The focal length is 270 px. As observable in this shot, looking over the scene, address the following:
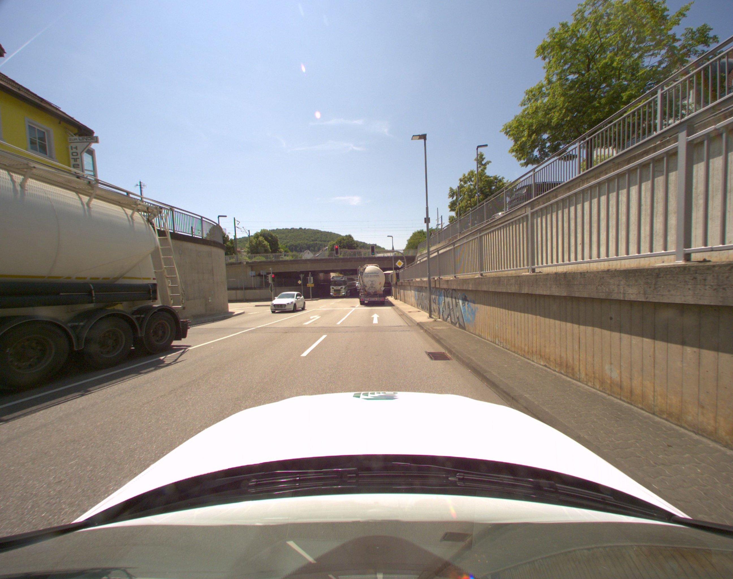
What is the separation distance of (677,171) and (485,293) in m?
4.46

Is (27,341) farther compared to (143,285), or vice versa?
(143,285)

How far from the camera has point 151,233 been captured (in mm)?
6865

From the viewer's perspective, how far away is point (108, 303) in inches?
230

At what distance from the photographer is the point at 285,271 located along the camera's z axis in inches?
1839

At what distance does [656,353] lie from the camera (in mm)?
2740

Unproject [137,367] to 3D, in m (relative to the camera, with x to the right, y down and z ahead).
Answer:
(-4.88, 1.64, 5.71)

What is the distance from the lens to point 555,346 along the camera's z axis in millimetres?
4315

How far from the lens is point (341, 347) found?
751 cm

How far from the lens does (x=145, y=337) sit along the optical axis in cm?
656

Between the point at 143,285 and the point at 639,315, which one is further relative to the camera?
the point at 143,285

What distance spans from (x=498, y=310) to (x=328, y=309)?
54.1 feet

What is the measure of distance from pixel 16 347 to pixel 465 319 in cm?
953

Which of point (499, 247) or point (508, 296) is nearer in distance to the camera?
point (508, 296)

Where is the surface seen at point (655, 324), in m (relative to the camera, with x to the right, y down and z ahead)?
(2.85, 0.36, 2.75)

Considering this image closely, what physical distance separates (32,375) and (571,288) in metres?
8.65

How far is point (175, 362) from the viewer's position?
616 centimetres

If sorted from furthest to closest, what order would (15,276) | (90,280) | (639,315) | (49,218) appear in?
(90,280) → (49,218) → (15,276) → (639,315)

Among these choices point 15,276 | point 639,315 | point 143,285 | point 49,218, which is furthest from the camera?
point 143,285

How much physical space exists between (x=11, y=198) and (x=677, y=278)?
28.2 ft

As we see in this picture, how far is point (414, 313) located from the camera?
15.0 meters

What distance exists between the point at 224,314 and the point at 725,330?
19396 millimetres

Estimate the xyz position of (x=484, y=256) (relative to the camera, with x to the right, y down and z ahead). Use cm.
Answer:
(292, -81, 712)
